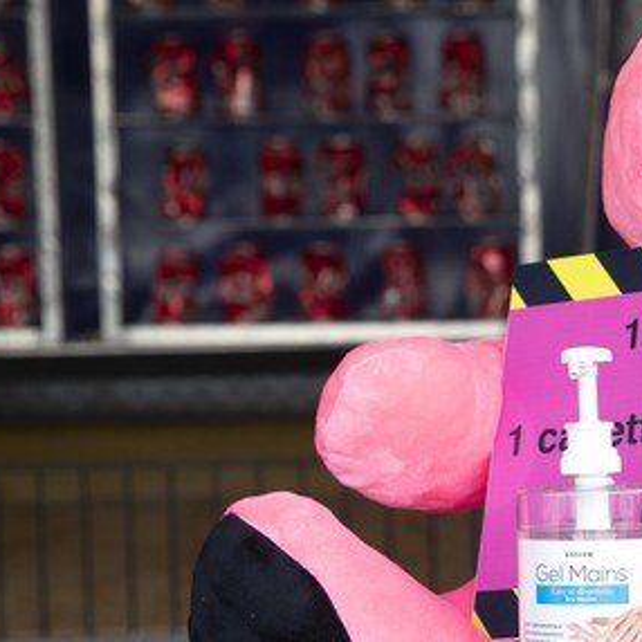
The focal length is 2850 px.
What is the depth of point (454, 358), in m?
1.634
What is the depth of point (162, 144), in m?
4.825
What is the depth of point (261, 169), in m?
4.834
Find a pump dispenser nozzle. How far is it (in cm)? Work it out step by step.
Position in the image: (589, 425)
Edge pixels: (584, 349), (591, 483)
Size in pixels = √((591 − 584)² + (483 − 349)²) = 134 px
Real size ≈ 7.1 cm
Depth = focal length × real size ÷ size in pixels = 2850 × 7.1 ÷ 134 = 151.0 cm
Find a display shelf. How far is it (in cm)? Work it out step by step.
Position in the image: (308, 122)
Edge pixels: (115, 122), (515, 117)
Size in pixels = √((515 − 115)² + (122 − 117)²) = 400 px
Real size ≈ 67.2 cm
Depth = focal length × real size ÷ size in pixels = 2850 × 67.2 ÷ 400 = 478.8 cm
